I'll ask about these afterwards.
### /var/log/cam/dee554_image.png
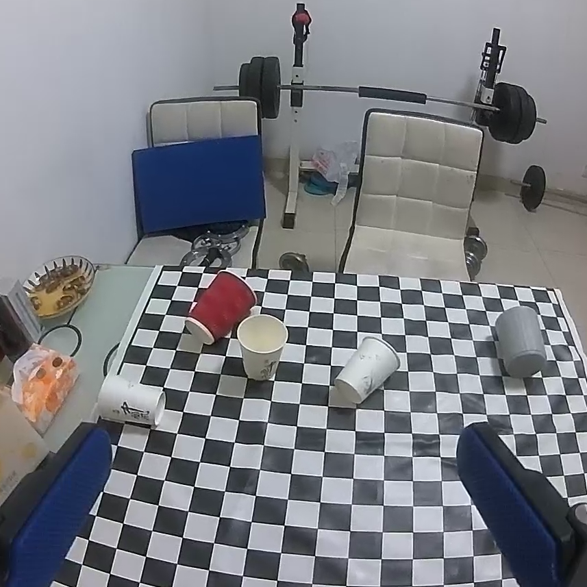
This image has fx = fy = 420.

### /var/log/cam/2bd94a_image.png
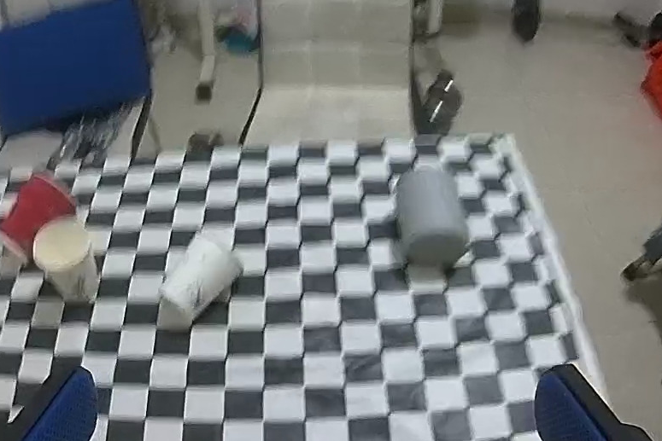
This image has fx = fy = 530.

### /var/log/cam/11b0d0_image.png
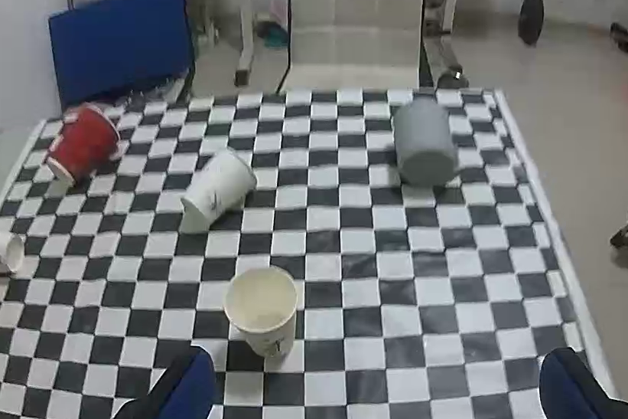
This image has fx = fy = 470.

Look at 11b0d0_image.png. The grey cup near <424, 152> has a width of 8.2 cm.
